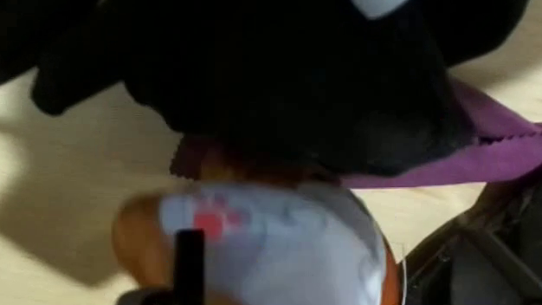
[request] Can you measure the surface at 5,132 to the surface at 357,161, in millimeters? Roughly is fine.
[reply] about 154 millimeters
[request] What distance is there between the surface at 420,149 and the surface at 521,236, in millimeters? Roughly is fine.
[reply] about 130 millimeters
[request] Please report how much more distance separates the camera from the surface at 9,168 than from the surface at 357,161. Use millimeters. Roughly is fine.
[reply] about 88 millimeters
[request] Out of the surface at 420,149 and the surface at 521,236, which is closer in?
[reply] the surface at 420,149
